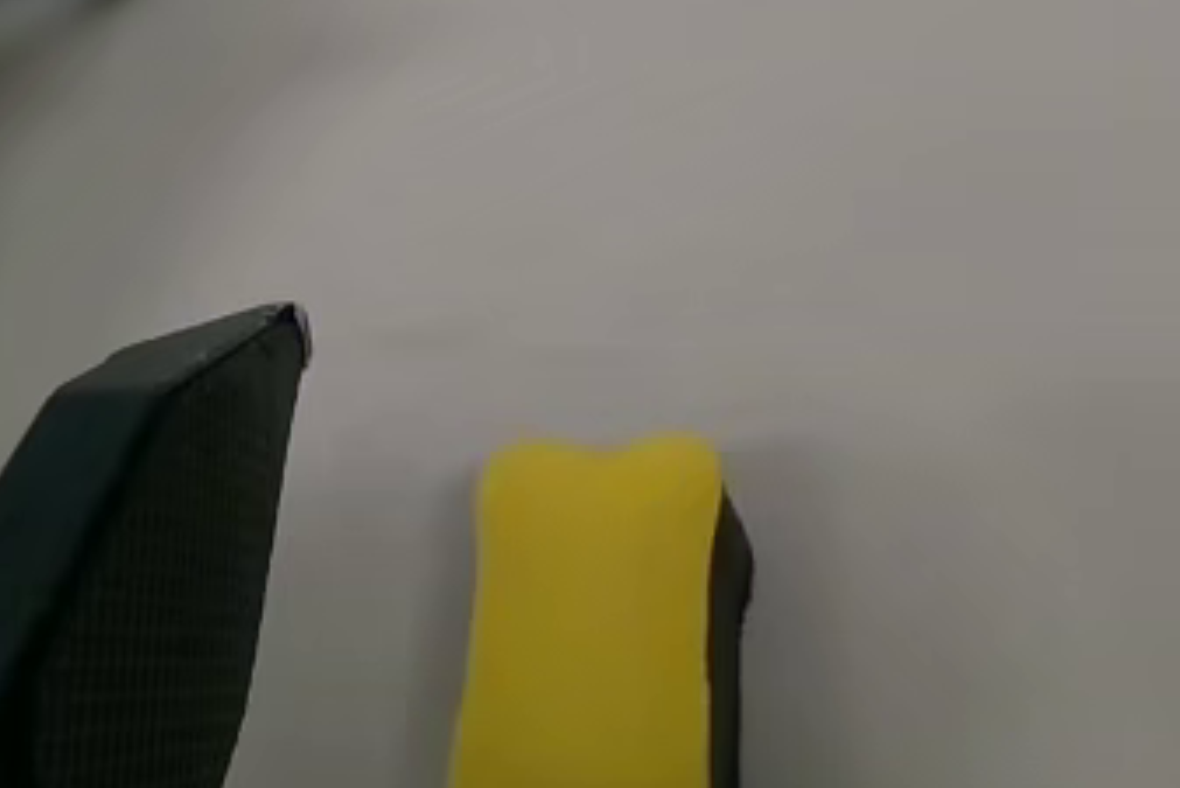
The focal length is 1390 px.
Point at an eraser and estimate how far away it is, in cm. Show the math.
Location: (579, 775)
Edge pixels: (453, 733), (740, 733)
Size in the image = 740 - 453 = 287 px
Real size ~ 3.3 cm
Distance from the camera = focal length * real size / size in the image = 1390 * 3.3 / 287 = 16.0 cm
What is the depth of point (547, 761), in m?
0.152
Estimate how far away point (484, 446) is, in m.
0.199
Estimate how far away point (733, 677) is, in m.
0.168
